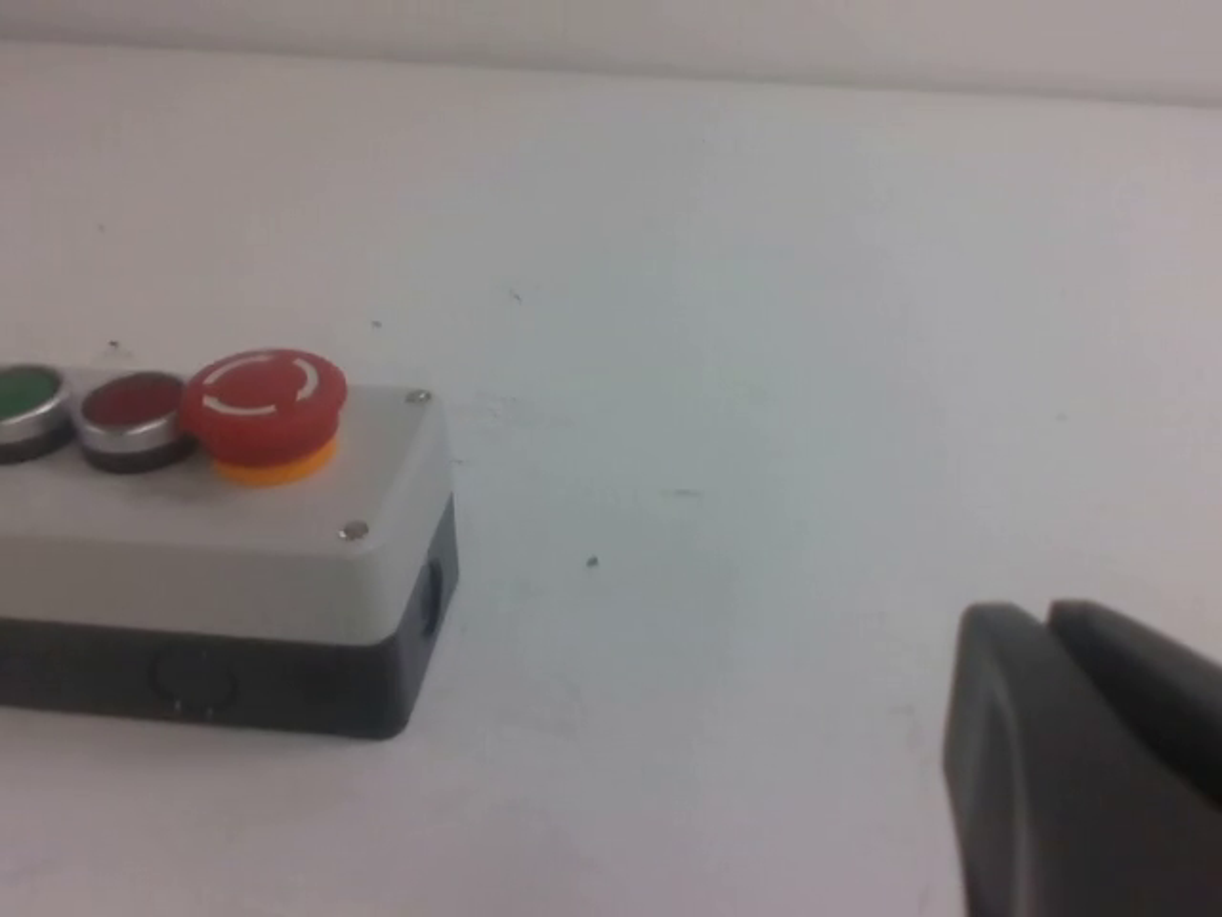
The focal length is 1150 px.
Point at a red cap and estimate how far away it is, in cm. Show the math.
Position in the image: (260, 409)
Opposite edges: (182, 408), (338, 408)
Apparent size = 338 − 182 = 156 px
Physical size ≈ 3.5 cm
Depth = focal length × physical size ÷ apparent size = 1150 × 3.5 ÷ 156 = 25.8 cm
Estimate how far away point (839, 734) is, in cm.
29.7
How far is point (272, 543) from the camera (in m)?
0.261
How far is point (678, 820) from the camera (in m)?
0.276
